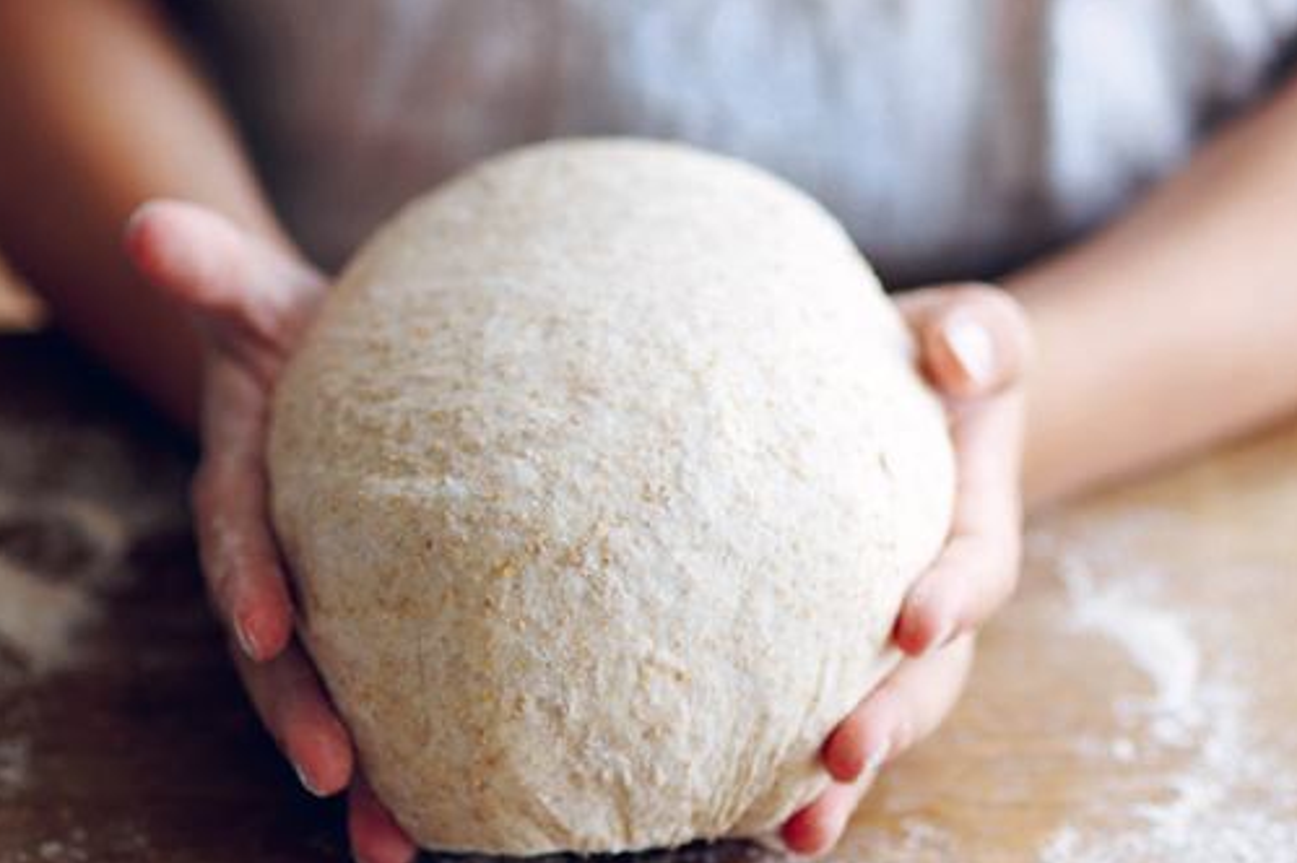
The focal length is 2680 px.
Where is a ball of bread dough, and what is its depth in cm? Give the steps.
Location: (601, 497)
Endpoints: (528, 851), (674, 149)
Apparent size = sqrt((674 - 528)^2 + (851 - 149)^2) = 717 px
Physical size ≈ 18.5 cm
Distance from the camera = focal length * physical size / apparent size = 2680 * 18.5 / 717 = 69.1 cm
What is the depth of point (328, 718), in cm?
70.5
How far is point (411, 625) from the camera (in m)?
0.678
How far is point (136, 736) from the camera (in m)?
0.772
